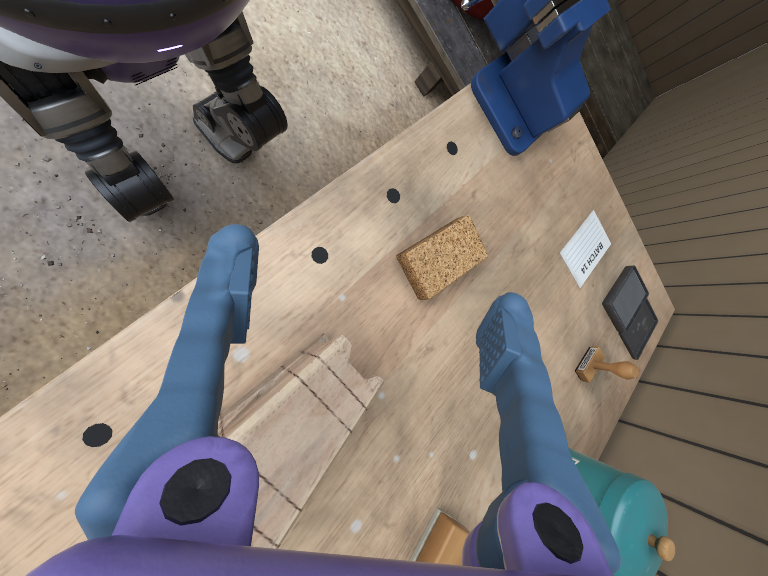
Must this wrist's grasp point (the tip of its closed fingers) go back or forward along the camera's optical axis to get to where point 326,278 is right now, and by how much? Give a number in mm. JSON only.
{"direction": "forward", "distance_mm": 200}

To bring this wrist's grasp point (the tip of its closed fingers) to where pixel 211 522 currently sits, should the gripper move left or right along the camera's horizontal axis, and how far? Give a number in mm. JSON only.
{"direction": "left", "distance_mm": 23}

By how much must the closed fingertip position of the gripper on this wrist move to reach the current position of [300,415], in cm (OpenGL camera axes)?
(-6.4, -10.2, -10.9)

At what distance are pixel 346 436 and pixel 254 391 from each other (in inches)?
3.74

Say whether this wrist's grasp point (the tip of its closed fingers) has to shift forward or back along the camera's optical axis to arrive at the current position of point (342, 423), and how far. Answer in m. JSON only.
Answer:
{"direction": "forward", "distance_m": 0.126}

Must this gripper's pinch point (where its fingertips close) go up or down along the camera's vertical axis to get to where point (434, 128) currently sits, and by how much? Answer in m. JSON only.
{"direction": "up", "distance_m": 0.211}

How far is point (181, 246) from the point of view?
1025 mm

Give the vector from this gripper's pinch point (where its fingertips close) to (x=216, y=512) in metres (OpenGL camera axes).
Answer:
(-0.022, -0.034, 0.090)

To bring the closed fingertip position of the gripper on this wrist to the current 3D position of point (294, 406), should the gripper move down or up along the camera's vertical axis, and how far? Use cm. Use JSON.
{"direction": "down", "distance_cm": 9.4}

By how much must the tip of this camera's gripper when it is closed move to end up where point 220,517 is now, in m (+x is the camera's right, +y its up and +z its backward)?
(-0.022, -0.034, 0.090)

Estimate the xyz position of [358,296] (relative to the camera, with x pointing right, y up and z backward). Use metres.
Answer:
(-0.029, -0.010, -0.351)

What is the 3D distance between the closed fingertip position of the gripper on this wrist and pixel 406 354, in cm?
25.4

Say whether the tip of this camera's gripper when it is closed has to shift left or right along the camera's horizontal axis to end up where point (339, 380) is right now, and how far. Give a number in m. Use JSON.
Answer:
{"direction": "left", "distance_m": 0.036}

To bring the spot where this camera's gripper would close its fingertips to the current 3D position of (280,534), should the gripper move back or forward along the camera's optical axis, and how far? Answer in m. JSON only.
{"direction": "forward", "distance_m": 0.088}

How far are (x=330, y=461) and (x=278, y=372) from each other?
3.67 inches

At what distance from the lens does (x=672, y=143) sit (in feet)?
4.301

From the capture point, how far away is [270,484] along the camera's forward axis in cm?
22.5

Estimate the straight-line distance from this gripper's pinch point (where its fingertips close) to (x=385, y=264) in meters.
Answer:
0.233

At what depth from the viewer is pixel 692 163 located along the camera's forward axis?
1097 millimetres

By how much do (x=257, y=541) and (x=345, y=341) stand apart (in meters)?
0.153
